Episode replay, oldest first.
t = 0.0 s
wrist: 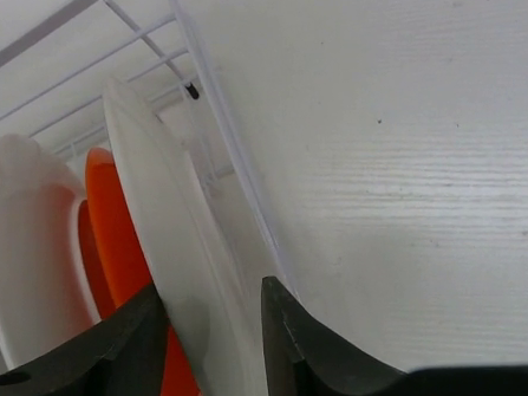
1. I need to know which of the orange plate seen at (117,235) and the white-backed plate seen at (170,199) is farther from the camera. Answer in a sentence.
For the orange plate seen at (117,235) versus the white-backed plate seen at (170,199), the deeper object is the orange plate.
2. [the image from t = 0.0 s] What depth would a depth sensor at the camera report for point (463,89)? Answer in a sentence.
The camera sees point (463,89) at a depth of 27.9 cm.
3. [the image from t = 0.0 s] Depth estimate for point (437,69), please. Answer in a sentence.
The estimated depth of point (437,69) from the camera is 28.3 cm.
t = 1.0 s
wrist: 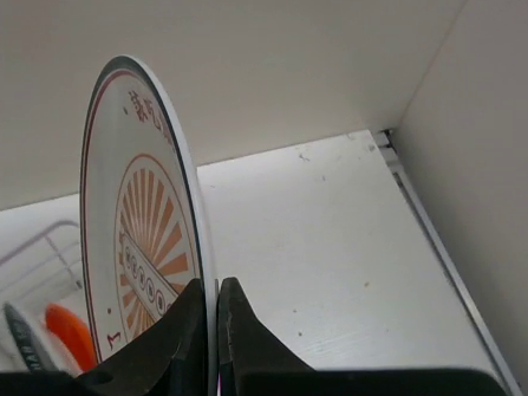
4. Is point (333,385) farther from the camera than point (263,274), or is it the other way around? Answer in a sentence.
Of point (333,385) and point (263,274), the one farther from the camera is point (263,274).
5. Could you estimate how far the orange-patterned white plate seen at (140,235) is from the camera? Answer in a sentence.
Relative to the camera, the orange-patterned white plate seen at (140,235) sits at a depth of 19.5 cm.
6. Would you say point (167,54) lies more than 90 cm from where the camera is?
no
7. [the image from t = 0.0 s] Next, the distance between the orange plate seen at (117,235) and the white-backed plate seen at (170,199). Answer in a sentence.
The distance from the orange plate seen at (117,235) to the white-backed plate seen at (170,199) is 3.8 cm.
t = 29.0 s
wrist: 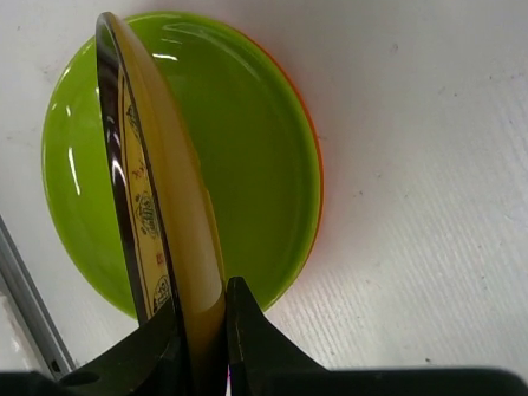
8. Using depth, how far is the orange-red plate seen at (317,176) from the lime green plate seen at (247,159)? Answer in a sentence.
Taking depth into account, the orange-red plate seen at (317,176) and the lime green plate seen at (247,159) are 3.5 cm apart.
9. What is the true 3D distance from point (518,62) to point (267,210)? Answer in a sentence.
The distance from point (518,62) to point (267,210) is 11.1 cm.
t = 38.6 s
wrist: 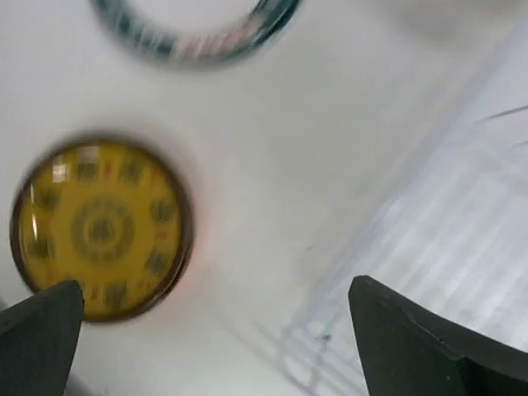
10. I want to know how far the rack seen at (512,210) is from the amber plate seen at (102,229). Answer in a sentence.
The estimated distance from the amber plate seen at (102,229) to the rack seen at (512,210) is 32.2 cm.
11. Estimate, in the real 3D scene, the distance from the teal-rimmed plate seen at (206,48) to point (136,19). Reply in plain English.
Straight-line distance, the teal-rimmed plate seen at (206,48) to point (136,19): 6.8 cm.
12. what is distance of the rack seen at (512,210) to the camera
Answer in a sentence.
The distance between the lens and the rack seen at (512,210) is 36.6 cm.
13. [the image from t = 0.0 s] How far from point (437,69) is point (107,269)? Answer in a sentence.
distance from point (107,269) to point (437,69) is roughly 22.0 cm
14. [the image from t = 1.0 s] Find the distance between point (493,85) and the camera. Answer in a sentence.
From the lens, point (493,85) is about 51.0 cm away.
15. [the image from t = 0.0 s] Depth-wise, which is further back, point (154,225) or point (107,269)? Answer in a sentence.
For point (154,225) versus point (107,269), the deeper object is point (107,269).
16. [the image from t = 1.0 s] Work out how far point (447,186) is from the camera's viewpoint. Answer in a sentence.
Along the camera's viewing axis, point (447,186) is 61.7 cm out.
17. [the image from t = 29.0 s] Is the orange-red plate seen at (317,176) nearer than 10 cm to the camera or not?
no
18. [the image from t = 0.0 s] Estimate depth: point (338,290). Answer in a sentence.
The distance between the lens and point (338,290) is 29.0 cm.
